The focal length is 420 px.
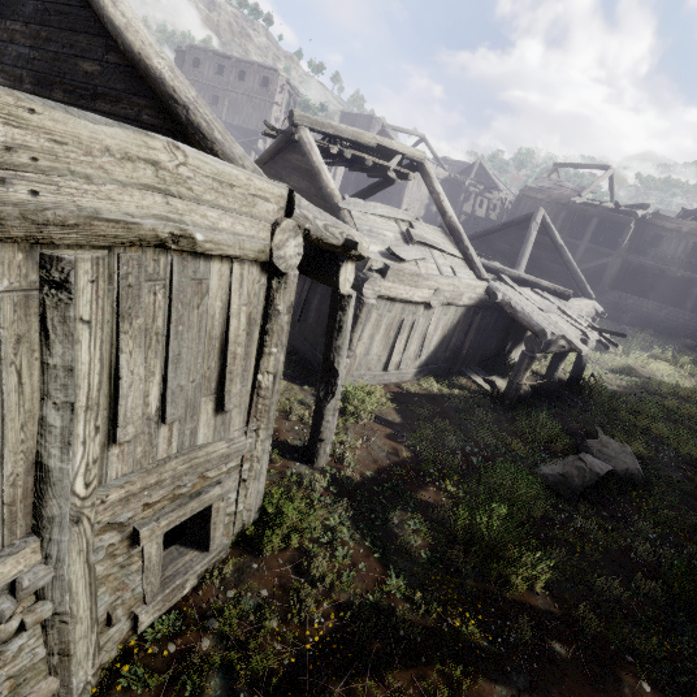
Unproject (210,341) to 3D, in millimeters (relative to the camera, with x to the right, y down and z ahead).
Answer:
(-1380, -86, 4288)

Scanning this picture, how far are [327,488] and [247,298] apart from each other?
169 inches

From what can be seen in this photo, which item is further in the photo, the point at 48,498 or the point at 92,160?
the point at 48,498

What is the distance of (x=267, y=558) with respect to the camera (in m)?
6.04

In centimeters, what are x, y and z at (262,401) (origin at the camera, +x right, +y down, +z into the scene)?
(-108, 65, 540)

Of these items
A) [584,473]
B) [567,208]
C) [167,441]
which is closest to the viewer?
[167,441]

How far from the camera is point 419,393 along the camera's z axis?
11783 mm

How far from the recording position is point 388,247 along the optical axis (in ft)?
33.8

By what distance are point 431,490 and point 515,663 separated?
119 inches

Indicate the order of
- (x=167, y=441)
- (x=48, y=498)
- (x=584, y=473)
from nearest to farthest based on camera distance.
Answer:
(x=48, y=498), (x=167, y=441), (x=584, y=473)

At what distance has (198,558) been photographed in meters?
5.53

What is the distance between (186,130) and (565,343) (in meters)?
12.1

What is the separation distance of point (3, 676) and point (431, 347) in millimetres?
10715

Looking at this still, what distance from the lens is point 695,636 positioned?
249 inches

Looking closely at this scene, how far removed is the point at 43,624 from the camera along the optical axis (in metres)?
3.71

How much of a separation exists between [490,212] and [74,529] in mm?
46876

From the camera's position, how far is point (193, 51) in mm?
38752

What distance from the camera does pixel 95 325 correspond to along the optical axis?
304 cm

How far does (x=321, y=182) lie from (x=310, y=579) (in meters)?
9.15

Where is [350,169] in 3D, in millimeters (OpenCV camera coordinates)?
(105, -7082, 16045)

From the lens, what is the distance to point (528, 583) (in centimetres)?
641

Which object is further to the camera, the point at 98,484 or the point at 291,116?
the point at 291,116

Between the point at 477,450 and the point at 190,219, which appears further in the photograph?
the point at 477,450
